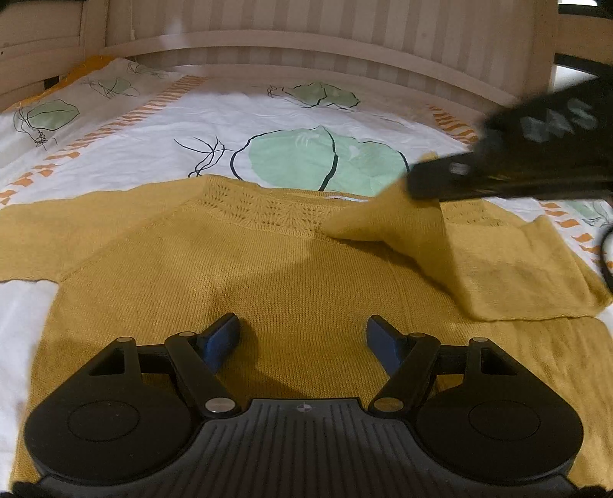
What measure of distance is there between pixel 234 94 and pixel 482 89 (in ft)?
3.189

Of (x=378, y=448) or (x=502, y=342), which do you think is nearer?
(x=378, y=448)

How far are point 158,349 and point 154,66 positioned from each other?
1200mm

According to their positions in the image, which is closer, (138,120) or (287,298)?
(287,298)

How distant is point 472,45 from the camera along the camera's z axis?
0.763m

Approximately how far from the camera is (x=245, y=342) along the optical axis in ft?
0.410

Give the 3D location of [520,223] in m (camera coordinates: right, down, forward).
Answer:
(0.252, -0.038, 0.258)

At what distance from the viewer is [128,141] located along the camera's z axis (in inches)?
14.35

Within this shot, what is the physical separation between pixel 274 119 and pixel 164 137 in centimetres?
21.2

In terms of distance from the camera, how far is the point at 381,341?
0.115 m

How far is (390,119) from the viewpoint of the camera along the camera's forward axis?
0.643 m

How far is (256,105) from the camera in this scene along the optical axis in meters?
0.580

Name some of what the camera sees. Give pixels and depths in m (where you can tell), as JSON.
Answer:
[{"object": "sleeve", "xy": [452, 245]}, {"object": "mustard knit sweater", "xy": [290, 268], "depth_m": 0.170}, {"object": "bed", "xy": [267, 114], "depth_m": 0.521}]

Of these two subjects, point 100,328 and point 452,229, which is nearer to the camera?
point 100,328

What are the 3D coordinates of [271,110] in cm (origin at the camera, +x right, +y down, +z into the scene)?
(-6.8, -30.9, 54.7)

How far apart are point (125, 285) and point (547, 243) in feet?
1.206

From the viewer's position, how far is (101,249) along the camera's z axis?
6.13 inches

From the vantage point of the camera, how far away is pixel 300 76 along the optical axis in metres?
0.872
